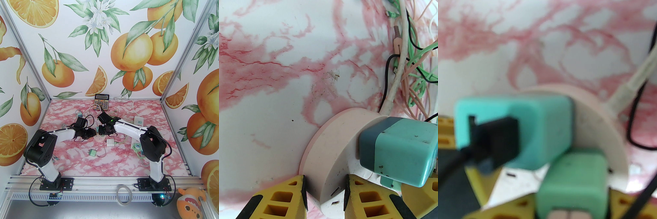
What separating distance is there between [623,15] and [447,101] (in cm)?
16.2

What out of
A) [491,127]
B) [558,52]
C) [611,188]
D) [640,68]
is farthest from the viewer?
[558,52]

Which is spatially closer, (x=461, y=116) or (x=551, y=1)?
(x=461, y=116)

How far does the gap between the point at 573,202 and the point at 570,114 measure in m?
0.046

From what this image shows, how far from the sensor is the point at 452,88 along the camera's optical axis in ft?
0.591

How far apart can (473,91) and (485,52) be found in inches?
1.34

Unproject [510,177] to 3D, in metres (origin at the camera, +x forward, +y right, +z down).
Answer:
(0.133, -0.024, 0.043)

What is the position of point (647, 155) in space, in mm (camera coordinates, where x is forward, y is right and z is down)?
(131, 65, 31)

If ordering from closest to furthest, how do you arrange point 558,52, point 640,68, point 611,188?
1. point 611,188
2. point 640,68
3. point 558,52

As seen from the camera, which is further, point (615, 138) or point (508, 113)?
point (615, 138)

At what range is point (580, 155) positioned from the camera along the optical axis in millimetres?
104

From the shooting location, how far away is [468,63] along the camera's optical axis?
0.553ft

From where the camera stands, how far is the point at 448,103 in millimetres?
185

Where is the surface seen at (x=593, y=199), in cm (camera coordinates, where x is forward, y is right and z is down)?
(6.7, 1.4, 3.0)

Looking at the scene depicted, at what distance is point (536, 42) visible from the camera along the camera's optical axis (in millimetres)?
144

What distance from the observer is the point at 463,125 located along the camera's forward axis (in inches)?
3.25

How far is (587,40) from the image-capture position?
0.431 feet

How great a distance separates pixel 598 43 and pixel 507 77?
0.069 metres

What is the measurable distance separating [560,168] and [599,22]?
0.092 meters

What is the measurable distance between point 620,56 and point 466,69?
12.1 cm

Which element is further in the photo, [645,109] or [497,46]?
[497,46]

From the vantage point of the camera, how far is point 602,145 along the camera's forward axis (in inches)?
4.26

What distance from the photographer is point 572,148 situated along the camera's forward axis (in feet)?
0.369
